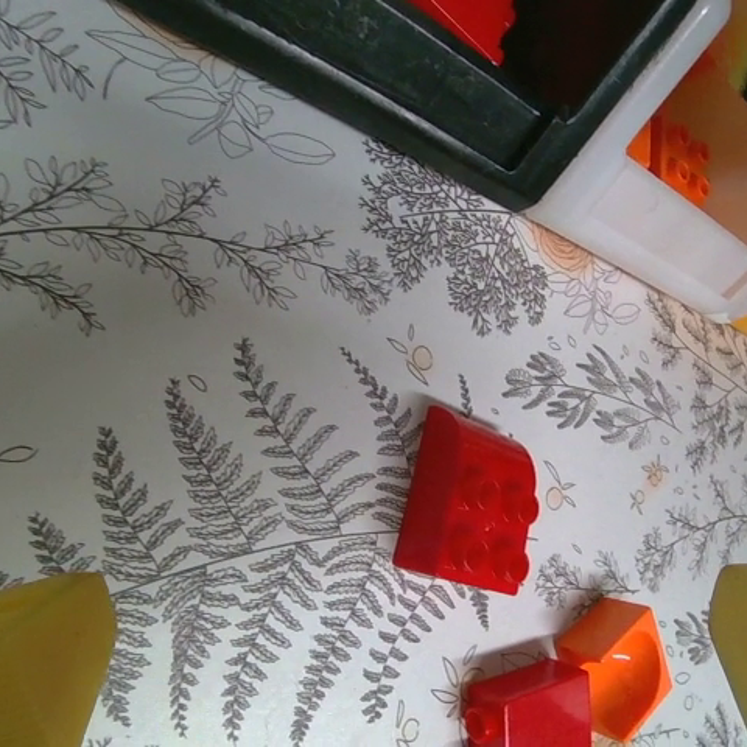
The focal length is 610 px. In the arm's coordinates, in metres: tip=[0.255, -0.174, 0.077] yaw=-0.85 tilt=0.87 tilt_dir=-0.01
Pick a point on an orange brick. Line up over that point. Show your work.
Orange brick: pixel (617, 666)
Going straight down, the gripper lands at: (244, 554)
Error right in the image: about 0.129 m
Error up in the image: about -0.048 m
Image right, in the arm's axes = (cos(yaw), sin(yaw)) = (cos(-0.85), sin(-0.85)) = (0.660, -0.751)
Image up, in the arm's axes = (-sin(yaw), cos(yaw)) = (0.751, 0.660)
Move = error right * image right + error up * image up = 0.129 * (0.660, -0.751) + (-0.048) * (0.751, 0.660) = (0.049, -0.129) m
Target = tip + move = (0.255, -0.174) + (0.049, -0.129) = (0.304, -0.303) m
Distance to move = sqrt(0.049^2 + (-0.129)^2) = 0.138 m
Lined up before the move (within 0.02 m)? 0.138 >= 0.02, so no
